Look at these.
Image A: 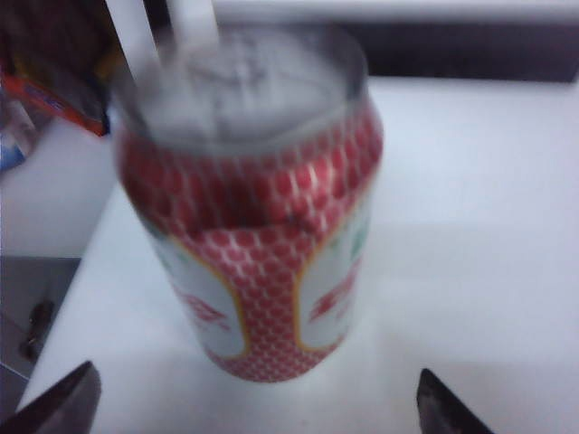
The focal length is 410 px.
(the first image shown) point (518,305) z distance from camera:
7.1 inches
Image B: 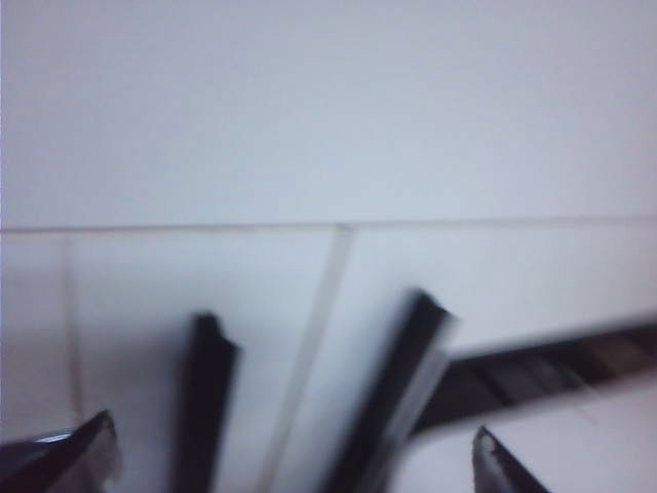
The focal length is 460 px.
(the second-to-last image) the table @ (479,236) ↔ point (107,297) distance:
6.9 inches
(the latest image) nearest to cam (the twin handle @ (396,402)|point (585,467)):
the twin handle @ (396,402)
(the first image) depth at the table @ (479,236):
8.0 inches
